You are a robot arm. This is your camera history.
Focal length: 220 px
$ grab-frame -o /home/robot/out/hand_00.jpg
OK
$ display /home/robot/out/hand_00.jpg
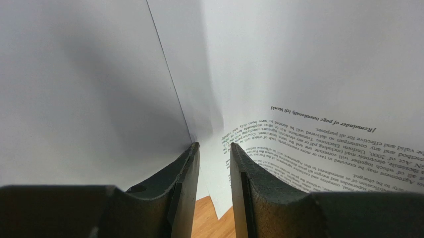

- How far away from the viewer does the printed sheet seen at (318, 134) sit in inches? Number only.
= 6
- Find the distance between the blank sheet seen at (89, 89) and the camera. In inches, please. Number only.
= 4
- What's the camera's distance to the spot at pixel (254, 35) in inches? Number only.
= 5
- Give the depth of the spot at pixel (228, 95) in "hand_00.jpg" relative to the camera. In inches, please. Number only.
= 6
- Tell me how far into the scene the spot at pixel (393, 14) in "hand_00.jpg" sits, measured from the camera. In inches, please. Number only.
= 4
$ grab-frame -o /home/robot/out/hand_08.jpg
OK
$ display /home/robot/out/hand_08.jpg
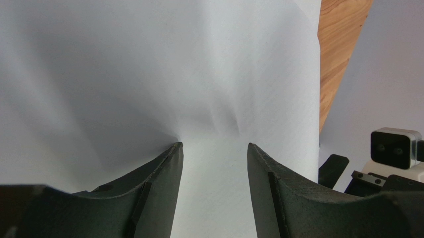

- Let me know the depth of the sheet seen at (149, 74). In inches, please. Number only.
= 5
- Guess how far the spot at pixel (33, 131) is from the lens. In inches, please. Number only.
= 3
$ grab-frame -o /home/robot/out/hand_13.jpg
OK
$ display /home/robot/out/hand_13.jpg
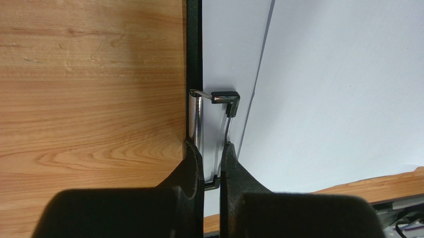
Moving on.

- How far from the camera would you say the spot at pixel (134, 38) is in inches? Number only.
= 4
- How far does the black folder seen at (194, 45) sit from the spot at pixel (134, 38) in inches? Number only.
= 1
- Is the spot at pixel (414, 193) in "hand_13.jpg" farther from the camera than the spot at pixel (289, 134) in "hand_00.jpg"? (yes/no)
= yes
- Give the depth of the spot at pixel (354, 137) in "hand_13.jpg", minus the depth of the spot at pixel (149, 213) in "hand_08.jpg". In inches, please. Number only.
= 5
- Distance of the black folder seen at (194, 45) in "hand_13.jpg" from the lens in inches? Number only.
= 4
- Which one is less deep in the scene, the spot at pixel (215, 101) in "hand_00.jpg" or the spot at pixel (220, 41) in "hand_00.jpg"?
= spot at pixel (220, 41) in "hand_00.jpg"
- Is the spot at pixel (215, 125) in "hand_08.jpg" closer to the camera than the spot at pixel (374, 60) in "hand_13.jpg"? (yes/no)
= no
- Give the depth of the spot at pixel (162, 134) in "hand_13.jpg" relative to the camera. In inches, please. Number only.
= 6
